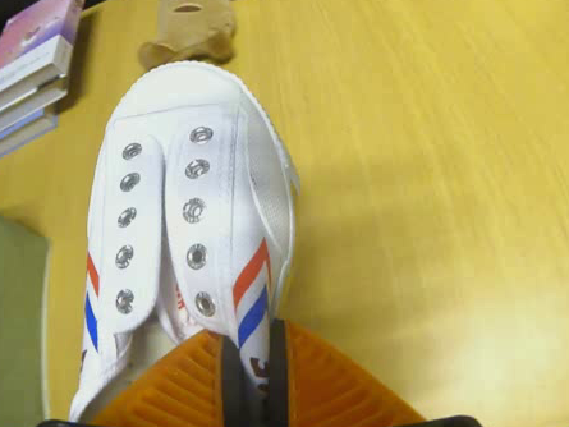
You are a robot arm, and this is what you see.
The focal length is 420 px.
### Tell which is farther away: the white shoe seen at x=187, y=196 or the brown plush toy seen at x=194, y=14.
Probably the brown plush toy.

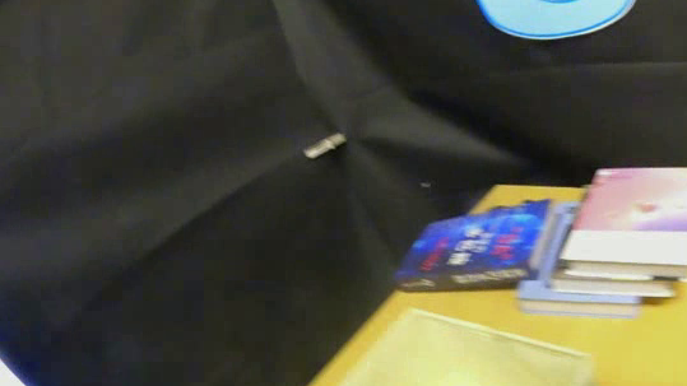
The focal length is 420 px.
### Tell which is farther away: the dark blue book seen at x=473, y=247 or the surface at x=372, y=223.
Probably the surface at x=372, y=223.

